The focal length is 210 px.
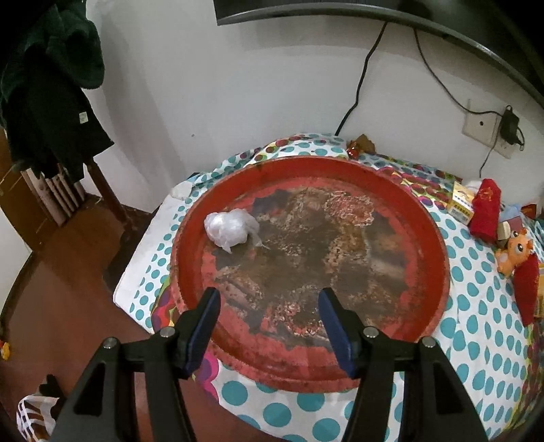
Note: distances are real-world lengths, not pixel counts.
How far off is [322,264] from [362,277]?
50 mm

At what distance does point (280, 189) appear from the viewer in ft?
1.097

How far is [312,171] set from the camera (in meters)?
0.341

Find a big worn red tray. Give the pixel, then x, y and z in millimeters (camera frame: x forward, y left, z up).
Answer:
(439, 258), at (181, -197, -28)

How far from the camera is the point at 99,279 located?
1.025 m

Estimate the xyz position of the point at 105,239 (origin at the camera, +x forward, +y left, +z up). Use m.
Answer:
(1.254, 1.254, -0.040)

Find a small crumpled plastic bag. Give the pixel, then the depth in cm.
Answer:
[231,230], 23.4 cm

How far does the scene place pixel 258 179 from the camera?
33.5 cm

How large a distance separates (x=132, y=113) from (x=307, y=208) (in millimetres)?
824

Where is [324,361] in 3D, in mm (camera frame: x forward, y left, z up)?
(160, -51, -116)

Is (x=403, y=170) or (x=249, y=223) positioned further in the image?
(x=403, y=170)

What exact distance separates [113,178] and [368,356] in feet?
5.095

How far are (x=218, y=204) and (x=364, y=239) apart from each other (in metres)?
0.213

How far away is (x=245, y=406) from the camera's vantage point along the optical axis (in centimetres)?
13.9

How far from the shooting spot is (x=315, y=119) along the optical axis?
0.423 m

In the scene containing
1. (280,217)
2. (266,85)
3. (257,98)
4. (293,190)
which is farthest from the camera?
(257,98)

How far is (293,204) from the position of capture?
30.8cm

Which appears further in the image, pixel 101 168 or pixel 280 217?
pixel 101 168

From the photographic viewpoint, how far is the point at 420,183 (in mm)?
327
